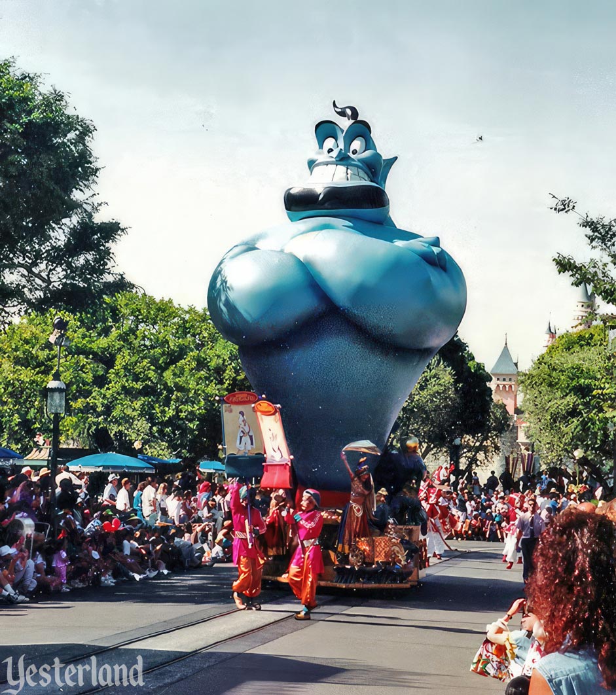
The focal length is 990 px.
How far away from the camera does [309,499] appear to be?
37.7 feet

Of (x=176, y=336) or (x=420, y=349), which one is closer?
(x=420, y=349)

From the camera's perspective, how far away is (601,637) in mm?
3053

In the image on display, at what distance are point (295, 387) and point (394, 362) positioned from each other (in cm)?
152

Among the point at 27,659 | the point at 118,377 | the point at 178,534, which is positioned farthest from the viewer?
the point at 118,377

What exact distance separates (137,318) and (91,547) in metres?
29.4

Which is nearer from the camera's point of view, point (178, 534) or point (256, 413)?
point (256, 413)

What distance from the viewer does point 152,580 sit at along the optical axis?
1509 centimetres

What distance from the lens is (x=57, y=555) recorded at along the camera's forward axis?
44.0 feet

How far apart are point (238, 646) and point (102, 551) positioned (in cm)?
598

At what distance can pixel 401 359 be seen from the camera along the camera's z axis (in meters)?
14.6

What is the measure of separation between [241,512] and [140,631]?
2.46 metres

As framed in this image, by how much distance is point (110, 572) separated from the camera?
47.7 feet

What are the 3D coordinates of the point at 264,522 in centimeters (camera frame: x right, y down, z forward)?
(-54, 214, 1212)

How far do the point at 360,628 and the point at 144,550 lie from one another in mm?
5687

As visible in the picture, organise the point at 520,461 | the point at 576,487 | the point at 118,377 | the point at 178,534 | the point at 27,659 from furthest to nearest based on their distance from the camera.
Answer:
the point at 520,461
the point at 118,377
the point at 576,487
the point at 178,534
the point at 27,659

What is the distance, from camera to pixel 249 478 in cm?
1388

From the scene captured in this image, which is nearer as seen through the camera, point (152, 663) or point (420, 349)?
point (152, 663)

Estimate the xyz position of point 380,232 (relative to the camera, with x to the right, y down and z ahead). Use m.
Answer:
(1.08, -1.71, 14.78)

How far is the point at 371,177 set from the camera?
15.5 meters

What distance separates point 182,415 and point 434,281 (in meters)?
26.9

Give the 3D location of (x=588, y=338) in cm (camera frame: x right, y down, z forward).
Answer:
(1810, -61, 6391)

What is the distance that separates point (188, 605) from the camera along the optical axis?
1202cm
